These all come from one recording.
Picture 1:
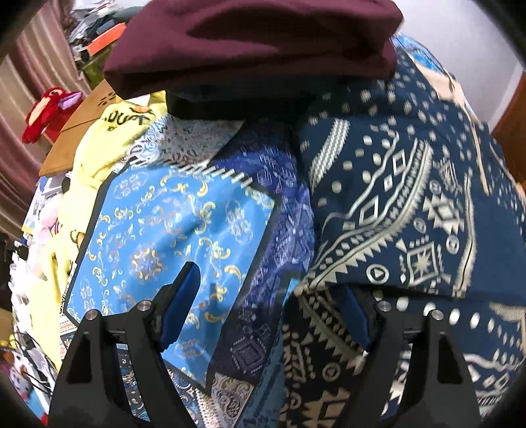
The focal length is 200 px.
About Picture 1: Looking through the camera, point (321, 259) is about 126 millimeters away.
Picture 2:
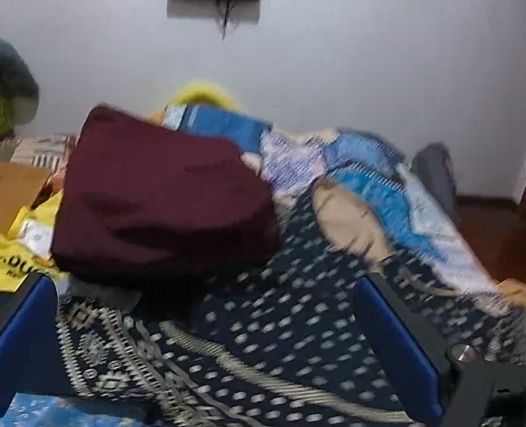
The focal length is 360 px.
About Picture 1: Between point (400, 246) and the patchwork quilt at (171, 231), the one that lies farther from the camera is the patchwork quilt at (171, 231).
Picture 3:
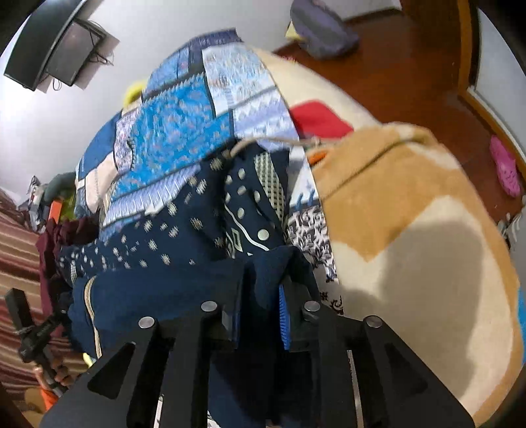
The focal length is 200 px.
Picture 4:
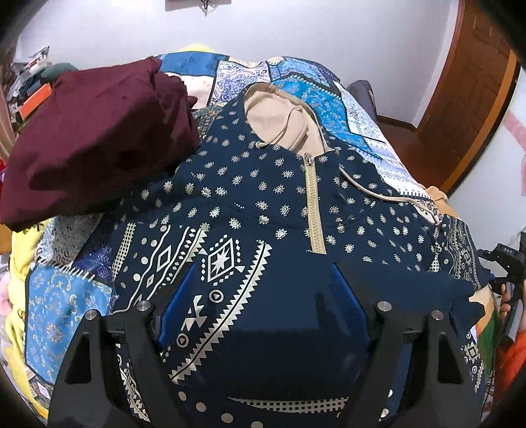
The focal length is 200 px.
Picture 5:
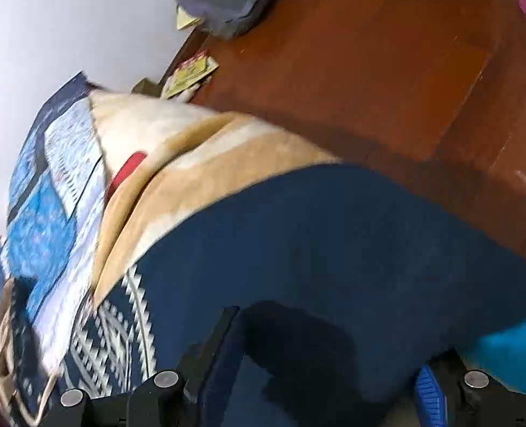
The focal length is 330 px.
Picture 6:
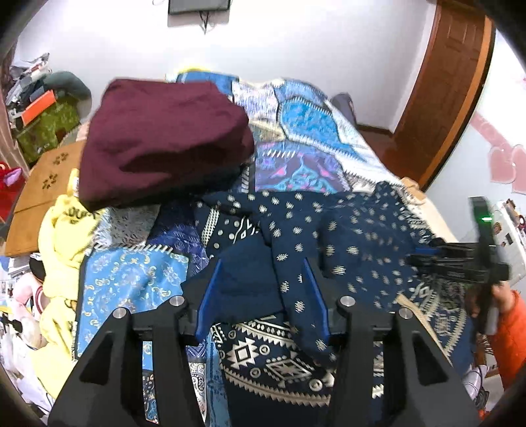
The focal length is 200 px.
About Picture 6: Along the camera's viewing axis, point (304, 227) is 265 millimeters out.
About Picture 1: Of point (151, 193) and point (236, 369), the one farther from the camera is point (151, 193).
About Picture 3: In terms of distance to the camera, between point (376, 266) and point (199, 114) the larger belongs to point (199, 114).
